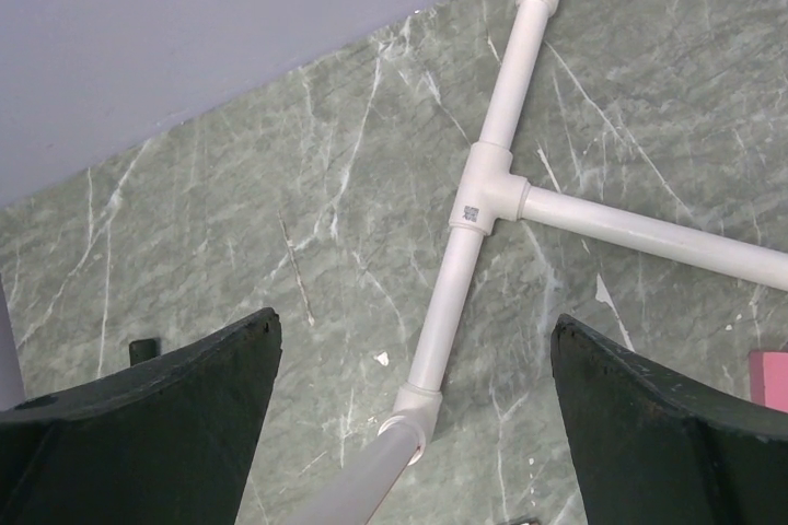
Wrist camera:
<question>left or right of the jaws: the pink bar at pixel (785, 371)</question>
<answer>right</answer>
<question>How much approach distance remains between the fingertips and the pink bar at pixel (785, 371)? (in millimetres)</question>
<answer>64 mm</answer>
